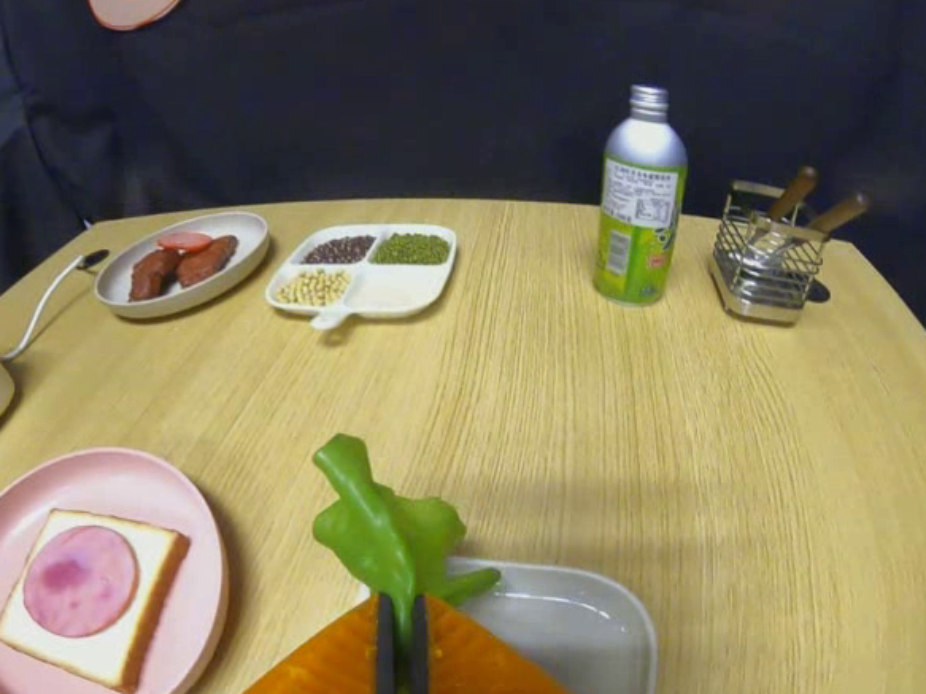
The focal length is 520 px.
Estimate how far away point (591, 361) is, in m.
0.351
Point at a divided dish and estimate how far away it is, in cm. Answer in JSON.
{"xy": [407, 293], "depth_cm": 41.6}
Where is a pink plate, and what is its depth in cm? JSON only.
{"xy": [10, 655], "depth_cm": 19.5}
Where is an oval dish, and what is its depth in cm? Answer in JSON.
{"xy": [129, 289], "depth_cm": 51.3}
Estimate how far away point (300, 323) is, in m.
0.430
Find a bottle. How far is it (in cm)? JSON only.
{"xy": [640, 202], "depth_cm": 31.7}
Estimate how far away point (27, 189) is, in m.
0.849
